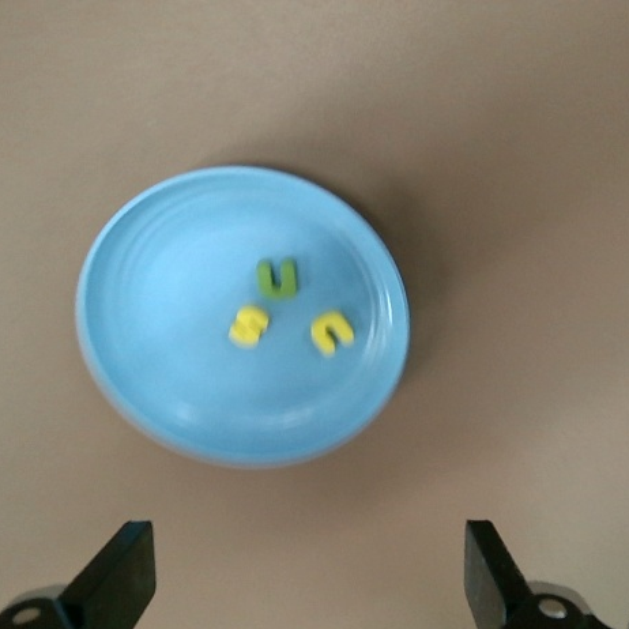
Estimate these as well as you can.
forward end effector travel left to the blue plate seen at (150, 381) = 0.180 m.
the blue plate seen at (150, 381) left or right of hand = Left.
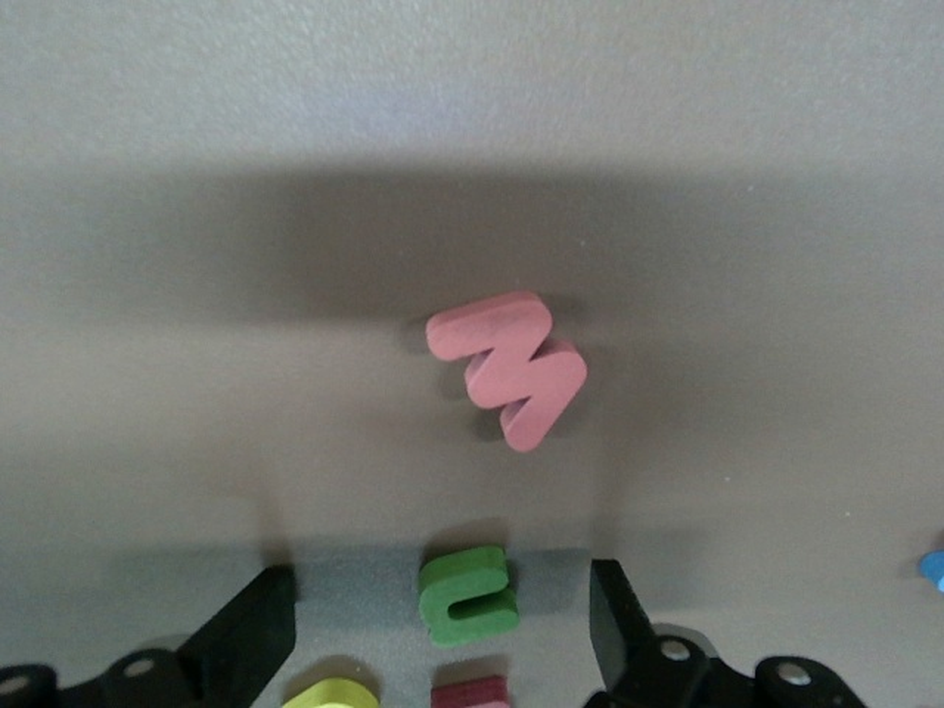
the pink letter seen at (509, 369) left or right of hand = Right.
